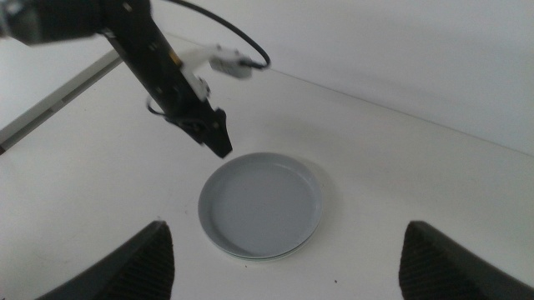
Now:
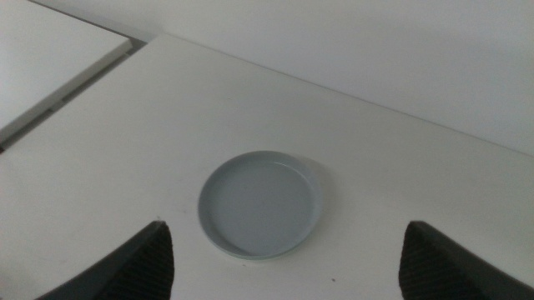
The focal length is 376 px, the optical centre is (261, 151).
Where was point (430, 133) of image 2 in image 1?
[430, 134]
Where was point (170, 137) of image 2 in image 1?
[171, 137]
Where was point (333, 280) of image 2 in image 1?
[334, 281]
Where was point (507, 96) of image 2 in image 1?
[507, 97]
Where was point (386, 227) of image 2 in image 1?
[387, 228]
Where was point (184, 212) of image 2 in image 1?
[186, 212]
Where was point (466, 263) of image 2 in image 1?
on the gripper
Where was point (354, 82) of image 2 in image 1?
[354, 82]
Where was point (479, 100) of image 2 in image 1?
[479, 101]
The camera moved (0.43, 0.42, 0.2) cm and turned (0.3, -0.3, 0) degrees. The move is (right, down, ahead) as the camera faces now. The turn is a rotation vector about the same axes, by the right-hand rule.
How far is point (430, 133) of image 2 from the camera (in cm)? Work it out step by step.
Same point in image 1: (430, 134)
Lens distortion: small
Corrected for the turn = (430, 134) rotated by (-0.3, 0.3, 0) degrees = (432, 136)
Disparity in y = 136 - 133 = 3 px, too small to triangulate
Estimated depth: about 65.0 cm
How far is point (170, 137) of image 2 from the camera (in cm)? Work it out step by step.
Same point in image 1: (171, 137)
Lens distortion: small
Corrected for the turn = (171, 137) rotated by (-0.3, 0.3, 0) degrees = (173, 139)
Disparity in x = 173 - 170 = 3 px, too small to triangulate
Estimated depth: about 69.6 cm
